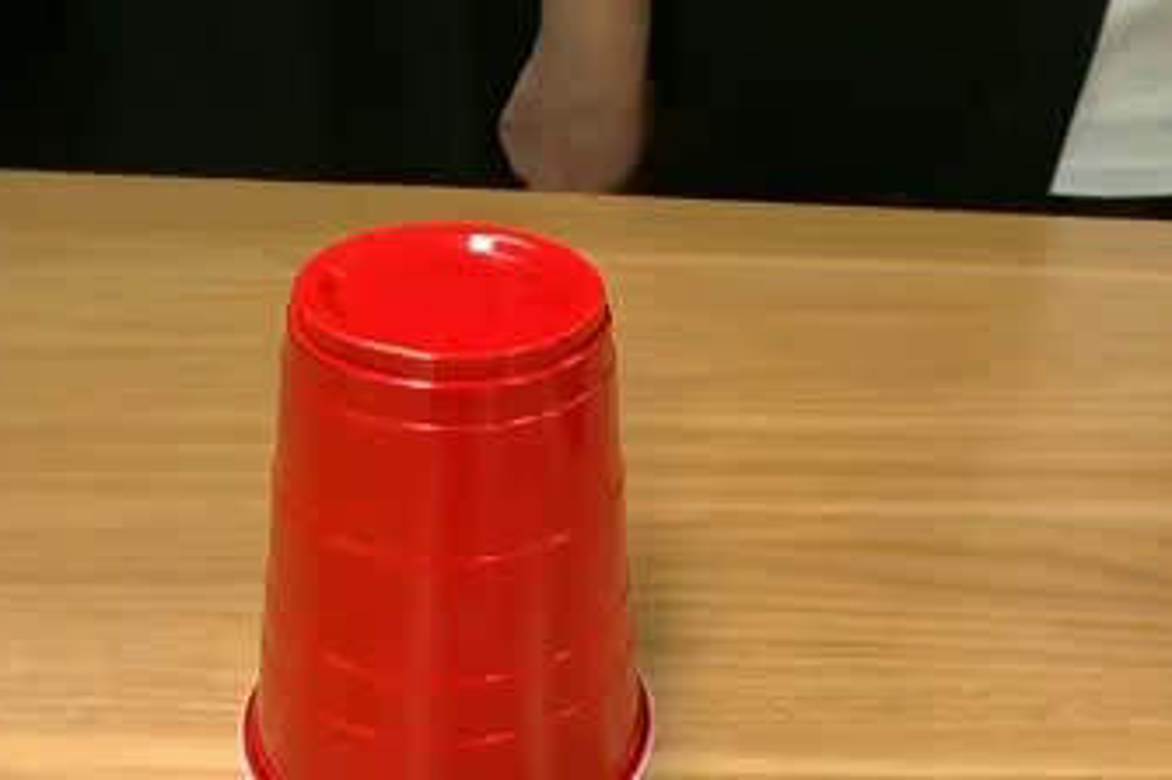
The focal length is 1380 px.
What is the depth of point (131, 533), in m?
0.379
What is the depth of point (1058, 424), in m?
0.466
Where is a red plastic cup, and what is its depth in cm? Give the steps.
Location: (446, 708)
Opposite edges: (271, 547), (624, 547)
Apparent span = 624 - 271 = 353 px
Physical span ≈ 7.1 cm
Distance from the camera = focal length · physical span / apparent span = 1380 · 7.1 / 353 = 27.8 cm
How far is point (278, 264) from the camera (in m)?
0.533
